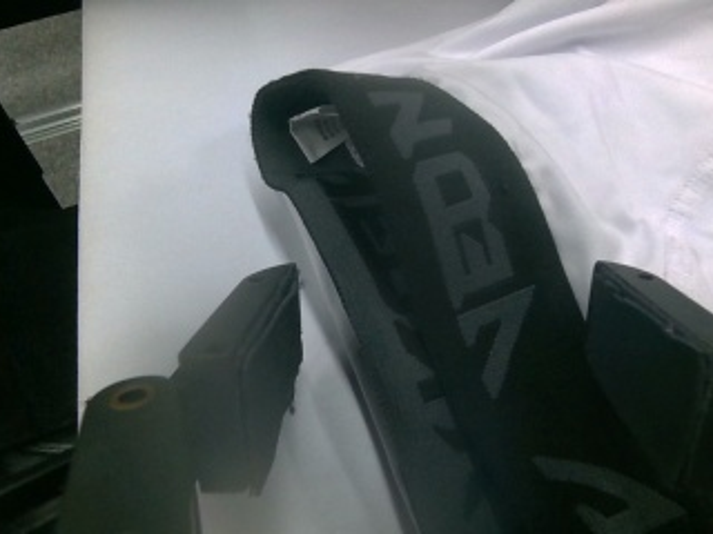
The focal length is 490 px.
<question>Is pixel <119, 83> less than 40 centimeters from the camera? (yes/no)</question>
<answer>Yes</answer>
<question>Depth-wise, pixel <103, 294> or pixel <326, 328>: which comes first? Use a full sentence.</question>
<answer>Depth-wise, of pixel <103, 294> and pixel <326, 328>, the nearer is pixel <326, 328>.</answer>
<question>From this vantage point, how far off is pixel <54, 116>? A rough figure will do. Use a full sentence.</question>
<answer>The z-distance from the camera to pixel <54, 116> is 123 centimeters.</answer>
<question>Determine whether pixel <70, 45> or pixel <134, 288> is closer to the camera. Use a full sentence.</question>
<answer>From the camera's viewpoint, the closer of pixel <70, 45> and pixel <134, 288> is pixel <134, 288>.</answer>
